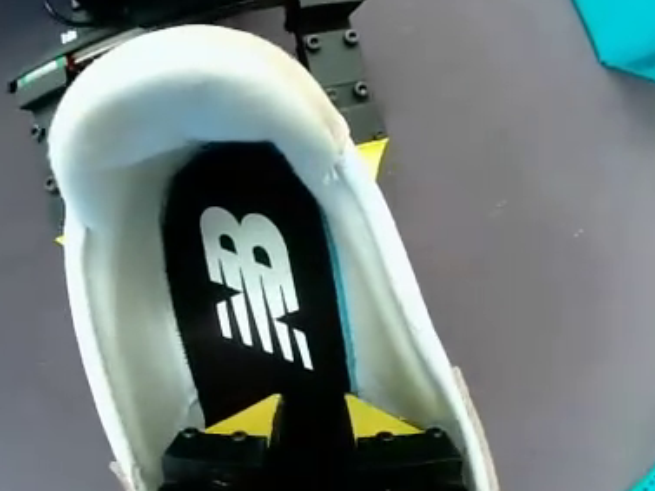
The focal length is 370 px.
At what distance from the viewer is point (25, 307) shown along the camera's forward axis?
137mm

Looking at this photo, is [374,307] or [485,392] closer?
[374,307]

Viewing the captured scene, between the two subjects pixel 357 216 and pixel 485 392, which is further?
pixel 485 392

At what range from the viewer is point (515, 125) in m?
0.185

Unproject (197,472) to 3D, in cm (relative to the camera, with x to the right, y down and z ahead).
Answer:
(-3.0, 5.2, 6.8)

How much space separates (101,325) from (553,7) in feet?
1.089

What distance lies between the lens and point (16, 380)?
0.439ft

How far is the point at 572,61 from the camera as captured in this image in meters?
0.198

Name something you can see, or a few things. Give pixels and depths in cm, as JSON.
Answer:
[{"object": "black insole", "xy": [254, 288], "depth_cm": 11.5}]

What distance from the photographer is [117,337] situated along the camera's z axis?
0.256ft

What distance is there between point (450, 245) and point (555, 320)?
9.0 cm

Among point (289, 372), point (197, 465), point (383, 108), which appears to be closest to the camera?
point (197, 465)

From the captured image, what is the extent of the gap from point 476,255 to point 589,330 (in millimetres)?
113

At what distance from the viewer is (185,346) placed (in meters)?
0.111

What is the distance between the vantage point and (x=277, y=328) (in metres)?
0.113

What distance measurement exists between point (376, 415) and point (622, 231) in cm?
23.8

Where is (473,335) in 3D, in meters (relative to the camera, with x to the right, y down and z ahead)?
(0.077, 0.047, 0.178)

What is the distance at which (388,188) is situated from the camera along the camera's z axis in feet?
0.559
